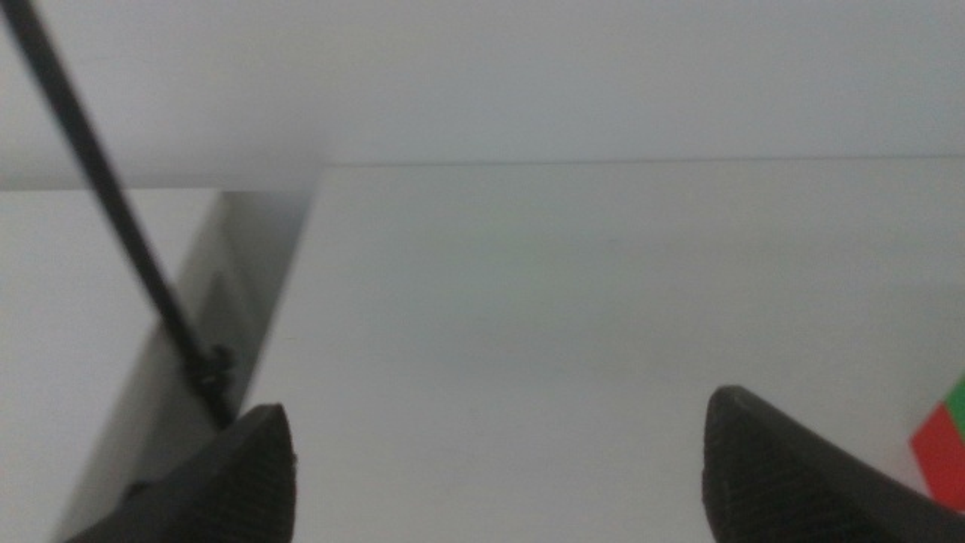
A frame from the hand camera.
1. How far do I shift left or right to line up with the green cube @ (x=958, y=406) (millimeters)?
287mm right.
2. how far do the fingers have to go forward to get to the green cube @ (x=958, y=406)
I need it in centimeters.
26cm.
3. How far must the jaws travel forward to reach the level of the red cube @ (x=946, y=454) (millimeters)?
255mm.
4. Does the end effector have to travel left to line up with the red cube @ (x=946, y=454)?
No.
